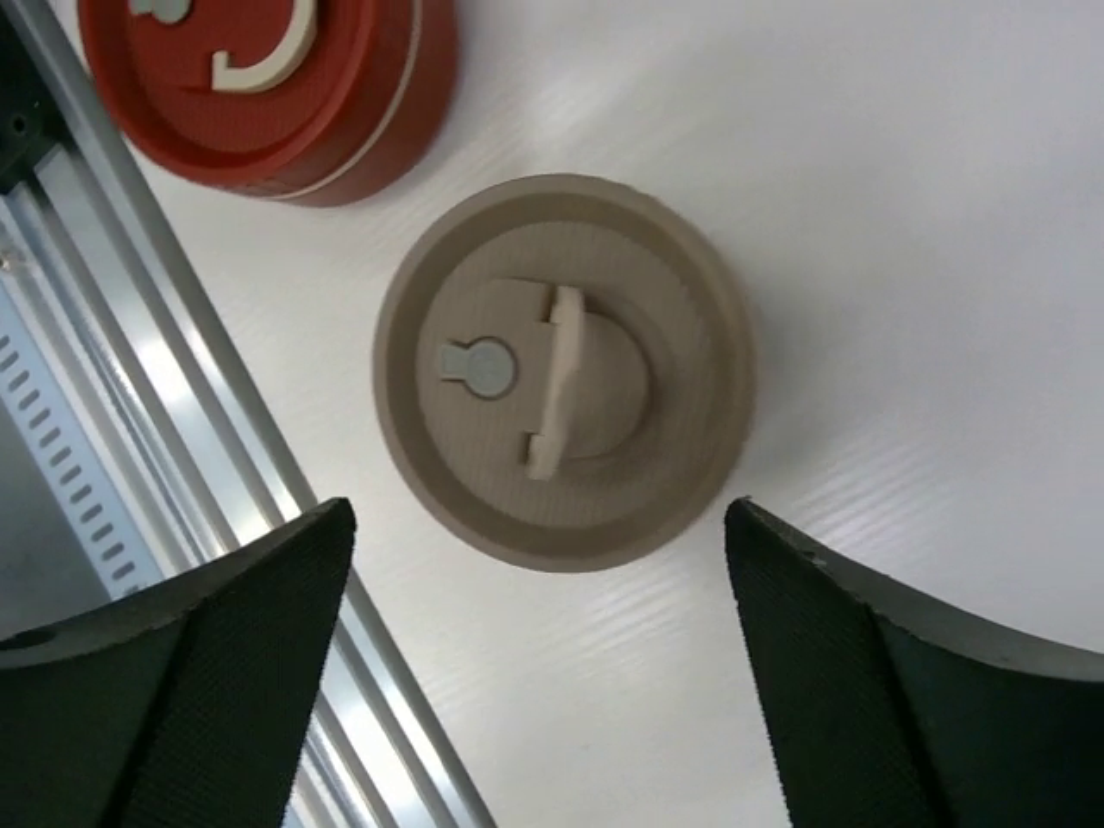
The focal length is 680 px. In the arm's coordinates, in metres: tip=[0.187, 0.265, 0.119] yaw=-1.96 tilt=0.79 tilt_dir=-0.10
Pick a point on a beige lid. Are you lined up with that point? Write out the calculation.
Beige lid: at (564, 383)
Where the gripper would land if lowered straight down: (586, 467)
Error right in the image: about -0.004 m
Error up in the image: about 0.025 m
Image right, in the arm's axes = (cos(yaw), sin(yaw)) = (cos(-1.96), sin(-1.96)) = (-0.379, -0.925)
Image up, in the arm's axes = (-sin(yaw), cos(yaw)) = (0.925, -0.379)
Move = error right * image right + error up * image up = -0.004 * (-0.379, -0.925) + 0.025 * (0.925, -0.379) = (0.025, -0.006) m
Target = tip + move = (0.187, 0.265) + (0.025, -0.006) = (0.212, 0.259) m
Distance to move = sqrt(0.025^2 + (-0.006)^2) = 0.026 m
Lined up (within 0.02 m)? 0.026 >= 0.02, so no
